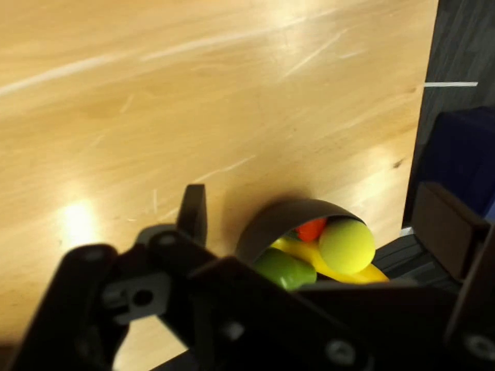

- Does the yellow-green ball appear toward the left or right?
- right
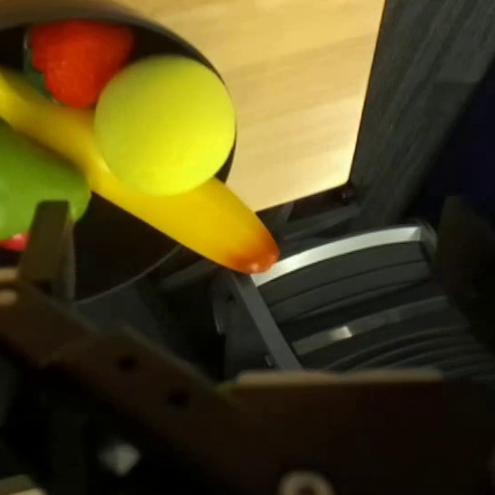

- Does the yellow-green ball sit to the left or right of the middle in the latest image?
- left
